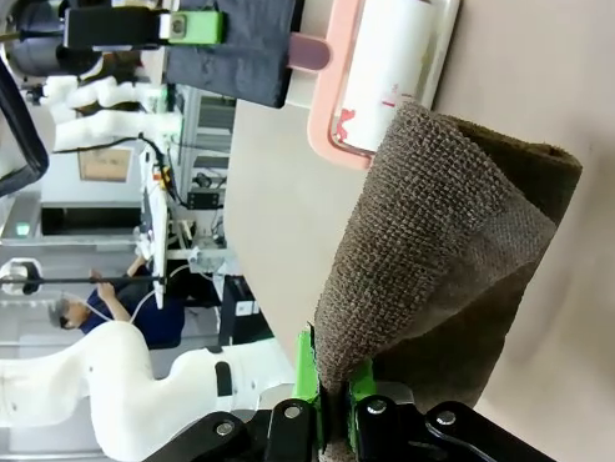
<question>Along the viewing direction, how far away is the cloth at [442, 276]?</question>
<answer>Approximately 11.6cm.</answer>
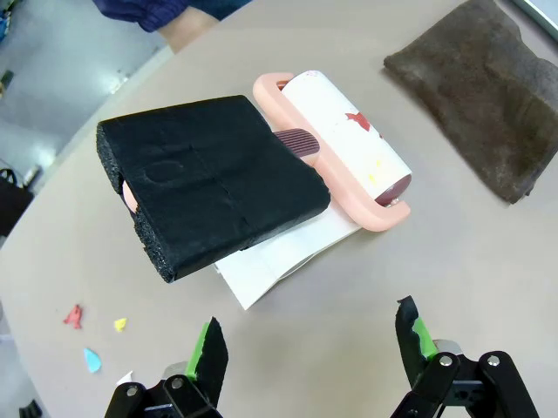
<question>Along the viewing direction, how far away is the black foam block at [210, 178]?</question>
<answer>Approximately 12.9cm.</answer>
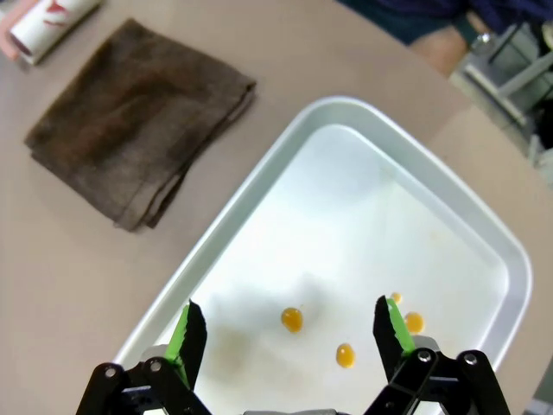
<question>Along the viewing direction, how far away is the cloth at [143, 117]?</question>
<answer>Approximately 23.4cm.</answer>
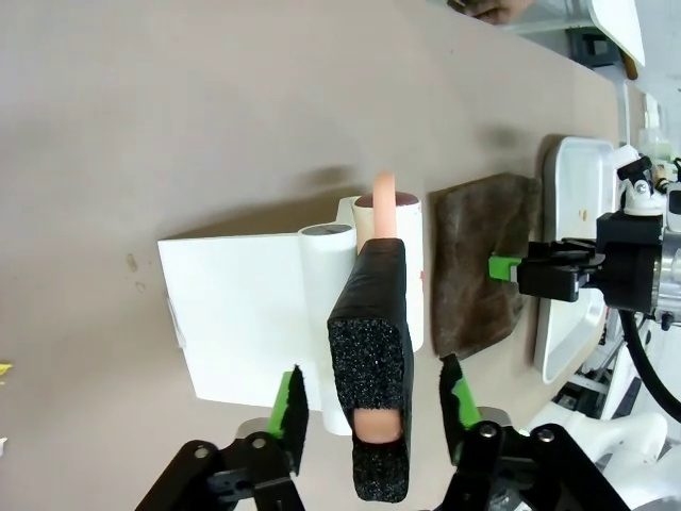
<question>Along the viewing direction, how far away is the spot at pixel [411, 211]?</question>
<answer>Approximately 22.8cm.</answer>
